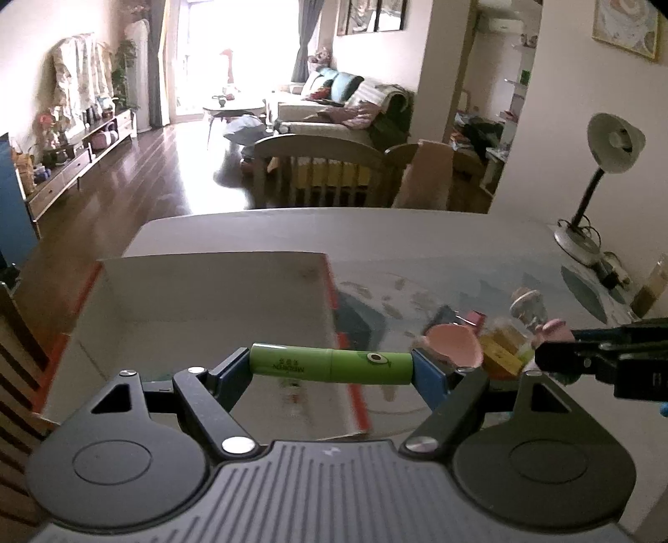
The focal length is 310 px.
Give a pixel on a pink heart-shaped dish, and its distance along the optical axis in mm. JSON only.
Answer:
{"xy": [455, 344], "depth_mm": 363}

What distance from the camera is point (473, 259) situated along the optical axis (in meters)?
0.576

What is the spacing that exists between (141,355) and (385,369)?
0.325 m

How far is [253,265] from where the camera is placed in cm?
34.7

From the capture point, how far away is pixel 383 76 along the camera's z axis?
2275 millimetres

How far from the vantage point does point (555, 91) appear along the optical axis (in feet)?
2.651

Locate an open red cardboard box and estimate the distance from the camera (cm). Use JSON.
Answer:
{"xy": [208, 300], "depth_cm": 36.8}

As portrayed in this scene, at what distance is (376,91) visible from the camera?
195.5 centimetres

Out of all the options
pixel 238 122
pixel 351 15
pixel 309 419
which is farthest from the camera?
pixel 351 15

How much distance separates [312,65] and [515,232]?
4.404 metres

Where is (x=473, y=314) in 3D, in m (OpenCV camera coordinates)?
(0.190, 0.047, 0.388)

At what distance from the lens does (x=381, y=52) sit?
2210 millimetres

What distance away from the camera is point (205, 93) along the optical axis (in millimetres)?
3797

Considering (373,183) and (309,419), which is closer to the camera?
(309,419)

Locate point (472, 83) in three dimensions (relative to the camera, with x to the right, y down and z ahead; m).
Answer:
(2.360, -3.275, 4.090)

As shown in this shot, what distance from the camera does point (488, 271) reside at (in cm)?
55.1

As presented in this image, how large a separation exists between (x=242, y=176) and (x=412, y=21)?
1.907 metres

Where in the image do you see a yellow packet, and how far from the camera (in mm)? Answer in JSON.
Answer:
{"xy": [499, 355], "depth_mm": 359}

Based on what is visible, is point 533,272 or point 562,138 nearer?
point 533,272

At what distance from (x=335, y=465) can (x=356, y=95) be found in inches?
104.66

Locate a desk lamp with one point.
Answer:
(603, 168)

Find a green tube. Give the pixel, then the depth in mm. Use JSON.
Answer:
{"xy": [330, 367], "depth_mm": 148}

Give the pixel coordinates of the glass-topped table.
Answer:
(417, 234)
